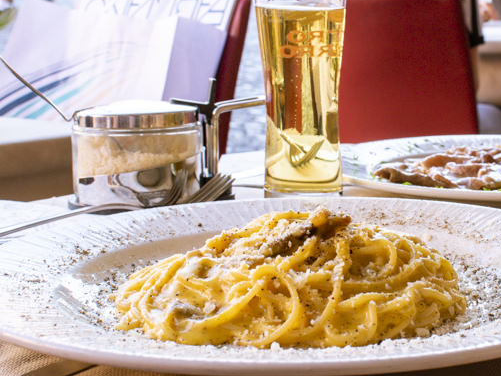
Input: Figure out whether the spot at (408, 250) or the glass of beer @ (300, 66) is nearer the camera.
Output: The spot at (408, 250)
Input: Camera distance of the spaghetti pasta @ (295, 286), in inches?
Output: 23.6 inches
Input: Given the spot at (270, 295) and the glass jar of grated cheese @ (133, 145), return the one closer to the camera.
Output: The spot at (270, 295)
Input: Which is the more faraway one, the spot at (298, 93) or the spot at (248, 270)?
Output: The spot at (298, 93)
